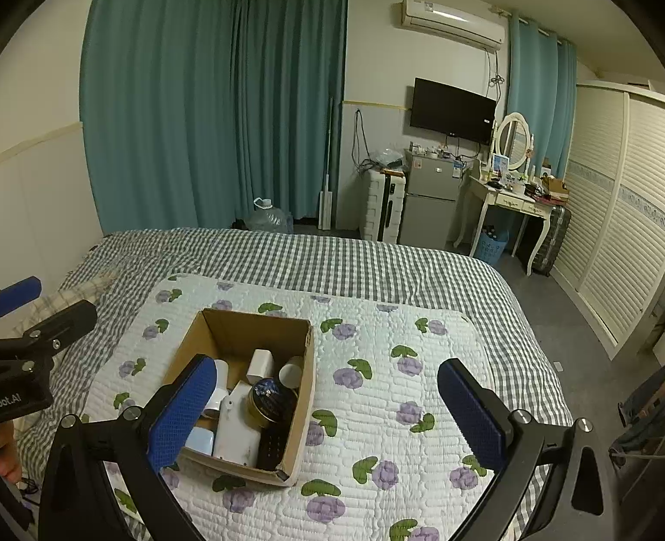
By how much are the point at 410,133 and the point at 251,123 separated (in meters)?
1.367

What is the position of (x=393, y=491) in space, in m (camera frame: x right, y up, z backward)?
(0.084, -0.299, -0.260)

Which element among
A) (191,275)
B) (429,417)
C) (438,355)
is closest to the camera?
(429,417)

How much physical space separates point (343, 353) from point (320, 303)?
0.147m

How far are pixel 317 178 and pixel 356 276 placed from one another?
1.734 meters

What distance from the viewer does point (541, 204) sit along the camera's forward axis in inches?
66.90

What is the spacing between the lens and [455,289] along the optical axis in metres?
0.648

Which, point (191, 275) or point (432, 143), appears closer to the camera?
point (191, 275)

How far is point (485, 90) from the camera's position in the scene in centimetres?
164.4

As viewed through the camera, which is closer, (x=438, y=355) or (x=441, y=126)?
(x=438, y=355)

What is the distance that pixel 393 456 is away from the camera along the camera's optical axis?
307 millimetres

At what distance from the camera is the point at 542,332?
148.6 cm

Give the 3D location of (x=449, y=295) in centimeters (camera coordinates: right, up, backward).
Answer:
(29.8, -6.3, -62.9)

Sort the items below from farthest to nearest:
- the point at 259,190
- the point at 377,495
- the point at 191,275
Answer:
the point at 259,190, the point at 191,275, the point at 377,495

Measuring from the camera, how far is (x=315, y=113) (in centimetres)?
190.7

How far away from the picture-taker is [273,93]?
1821mm

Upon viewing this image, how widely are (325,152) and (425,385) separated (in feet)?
6.863

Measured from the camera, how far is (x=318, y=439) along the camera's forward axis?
32.9 cm

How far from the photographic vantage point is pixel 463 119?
175.6 centimetres

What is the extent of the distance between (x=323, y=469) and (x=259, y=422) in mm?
112

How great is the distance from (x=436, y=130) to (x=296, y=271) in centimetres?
191.3

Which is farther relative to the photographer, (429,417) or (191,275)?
(191,275)

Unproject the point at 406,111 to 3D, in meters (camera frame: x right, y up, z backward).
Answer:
(0.623, 1.333, -1.873)
